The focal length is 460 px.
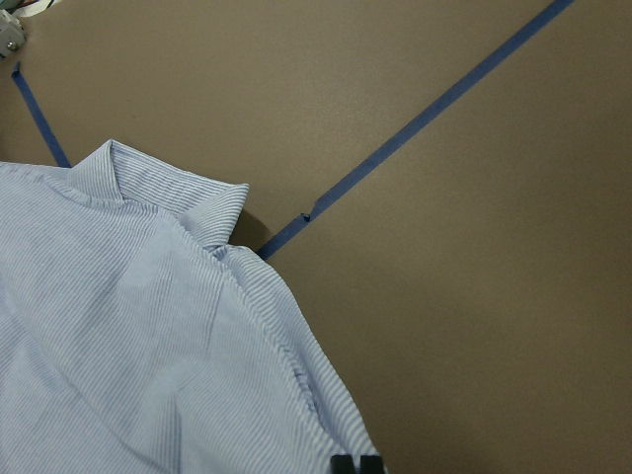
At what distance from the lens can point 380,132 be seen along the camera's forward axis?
0.317m

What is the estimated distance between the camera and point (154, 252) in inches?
11.67

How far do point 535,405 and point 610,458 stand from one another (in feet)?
0.126

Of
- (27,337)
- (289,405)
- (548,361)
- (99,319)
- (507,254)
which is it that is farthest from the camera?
(27,337)

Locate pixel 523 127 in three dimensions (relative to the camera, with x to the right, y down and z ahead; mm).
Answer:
(130, -68, 288)

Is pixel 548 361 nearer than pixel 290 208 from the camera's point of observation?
Yes

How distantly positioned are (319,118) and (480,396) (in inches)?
8.44

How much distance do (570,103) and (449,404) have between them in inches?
7.80

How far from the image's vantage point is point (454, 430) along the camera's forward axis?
0.786ft

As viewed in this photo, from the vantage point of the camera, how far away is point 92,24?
1.514 ft

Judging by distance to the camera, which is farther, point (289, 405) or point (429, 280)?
point (429, 280)

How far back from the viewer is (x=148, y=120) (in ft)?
1.273

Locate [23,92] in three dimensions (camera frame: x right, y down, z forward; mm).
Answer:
(-293, -143, 454)

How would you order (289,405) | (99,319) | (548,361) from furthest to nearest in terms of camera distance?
(99,319) → (548,361) → (289,405)

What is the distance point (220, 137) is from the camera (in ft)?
1.175

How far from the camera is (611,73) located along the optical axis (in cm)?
28.4

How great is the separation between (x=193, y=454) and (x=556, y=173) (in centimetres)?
25.8

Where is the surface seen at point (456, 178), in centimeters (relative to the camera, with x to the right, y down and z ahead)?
(8.8, -3.6, 28.9)

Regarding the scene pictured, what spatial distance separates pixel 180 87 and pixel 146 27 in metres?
0.095

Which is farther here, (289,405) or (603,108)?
(603,108)

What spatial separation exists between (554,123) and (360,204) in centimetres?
12.9

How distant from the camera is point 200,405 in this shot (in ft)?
0.771

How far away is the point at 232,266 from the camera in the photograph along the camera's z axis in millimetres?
263
